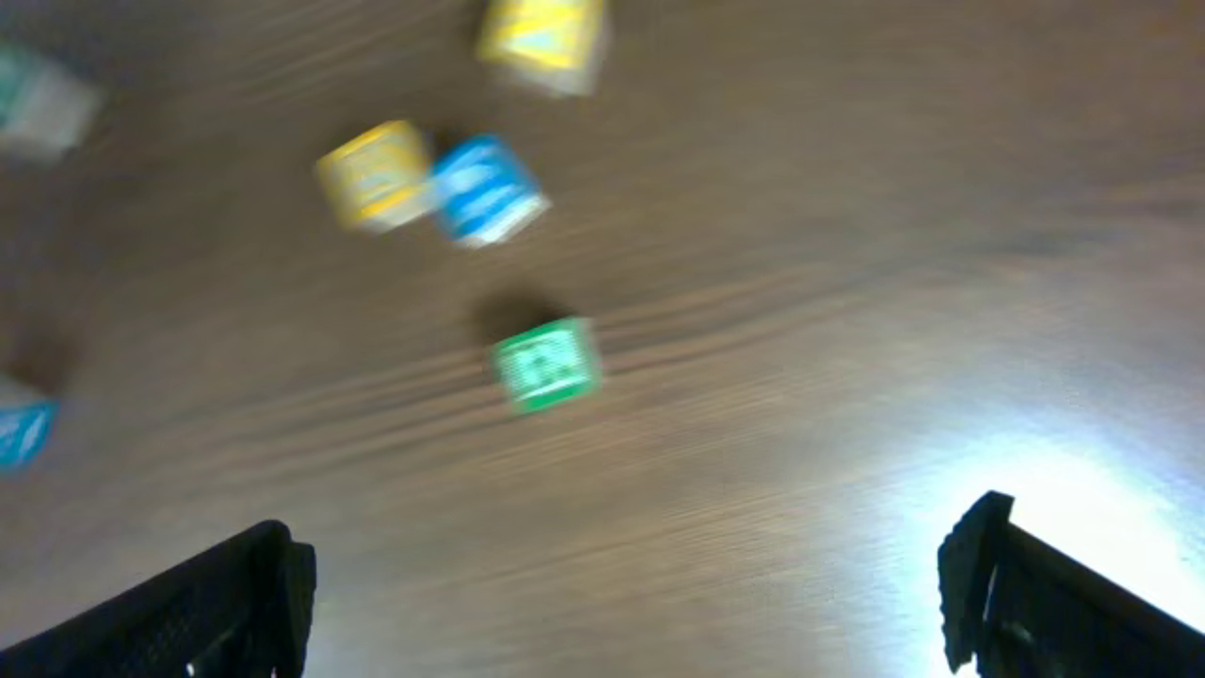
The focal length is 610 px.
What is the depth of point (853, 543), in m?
0.266
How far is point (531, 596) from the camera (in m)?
0.281
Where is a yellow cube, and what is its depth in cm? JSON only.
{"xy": [373, 172], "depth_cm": 24.5}
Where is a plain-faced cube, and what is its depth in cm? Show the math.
Location: (546, 358)
Edge pixels: (537, 329), (562, 402)
Size in pixels = sqrt((562 - 537)**2 + (402 - 329)**2) = 77 px
Physical size ~ 3.1 cm
Distance from the camera = focal length * physical size / size in pixels = 610 * 3.1 / 77 = 24.6 cm
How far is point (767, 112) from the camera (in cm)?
25.9
